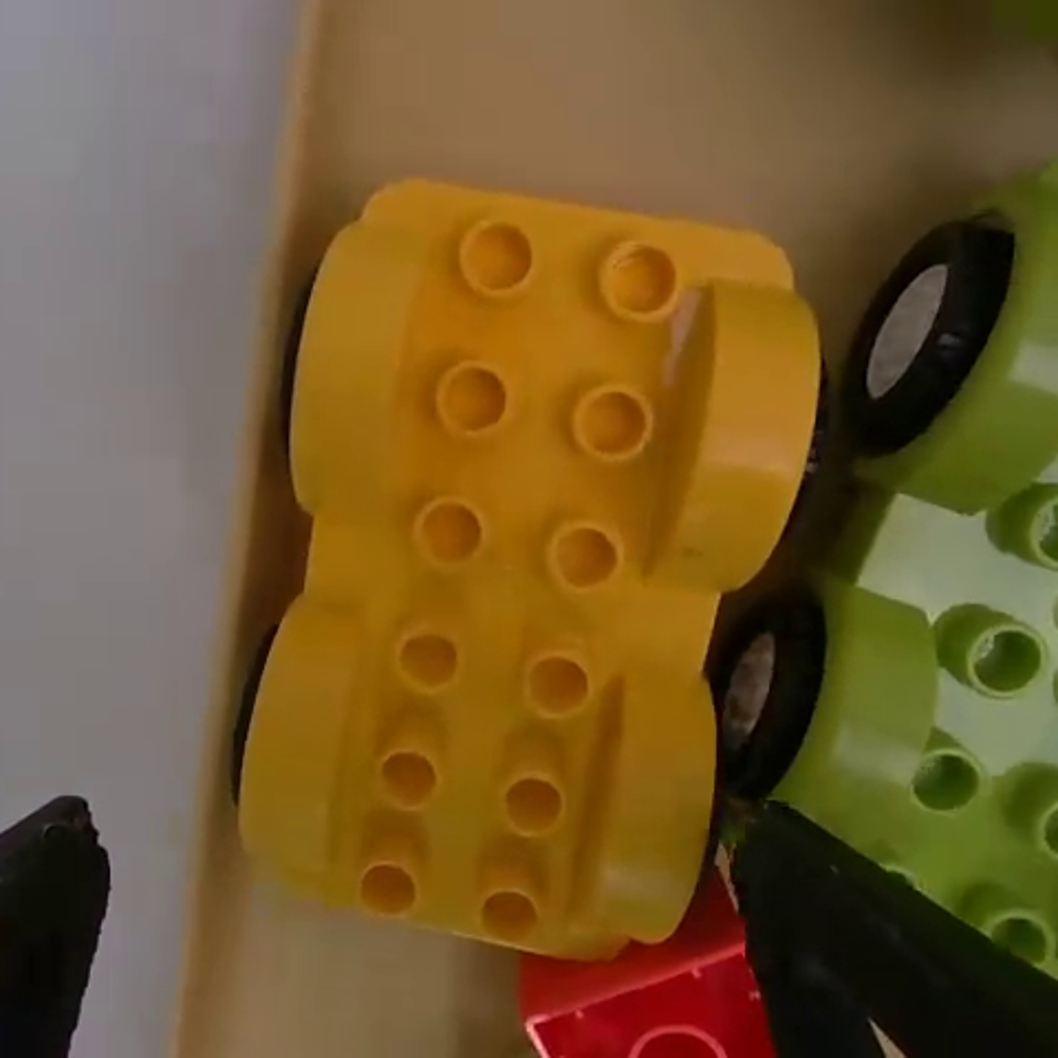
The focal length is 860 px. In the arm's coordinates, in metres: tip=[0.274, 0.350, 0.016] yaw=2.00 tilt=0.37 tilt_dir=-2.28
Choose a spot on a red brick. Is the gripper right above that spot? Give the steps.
Red brick: pixel (657, 1006)
Spot straight below the gripper: (437, 785)
Error right in the picture ≈ 0.029 m
Error up in the picture ≈ -0.031 m
Picture right, in the arm's axes = (cos(yaw), sin(yaw)) = (cos(2.00), sin(2.00)) = (-0.416, 0.909)
Picture up, in the arm's axes = (-sin(yaw), cos(yaw)) = (-0.909, -0.416)
Move = error right * picture right + error up * picture up = 0.029 * (-0.416, 0.909) + (-0.031) * (-0.909, -0.416) = (0.016, 0.039) m
Goal = tip + move = (0.274, 0.350) + (0.016, 0.039) = (0.290, 0.389) m
Distance to move = sqrt(0.016^2 + 0.039^2) = 0.042 m
Lined up (within 0.02 m)? 0.042 >= 0.02, so no
